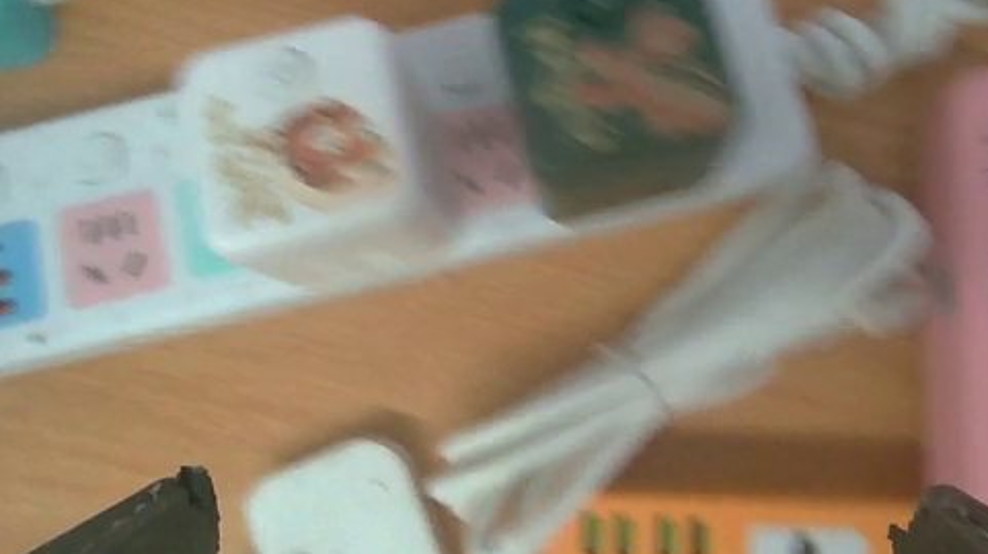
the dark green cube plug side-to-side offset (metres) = 0.014 right
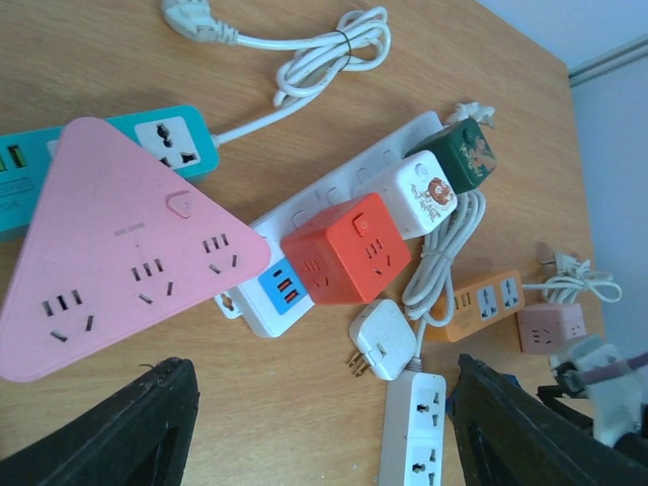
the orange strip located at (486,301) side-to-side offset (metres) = 0.178 right
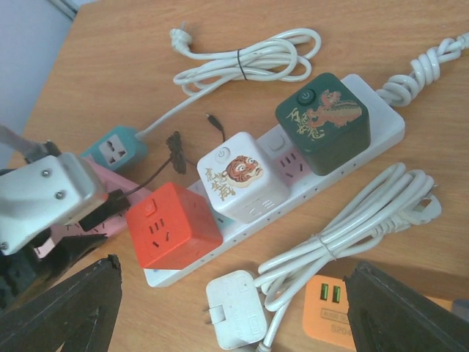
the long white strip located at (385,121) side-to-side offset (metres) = 0.133 right
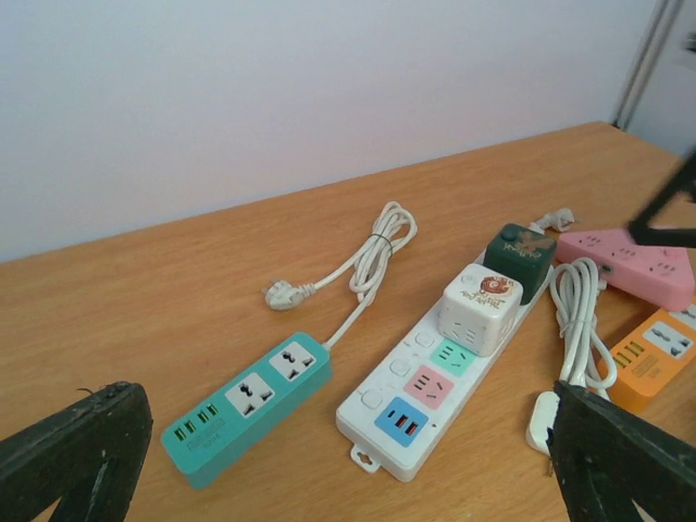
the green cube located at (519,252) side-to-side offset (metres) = 0.166 right
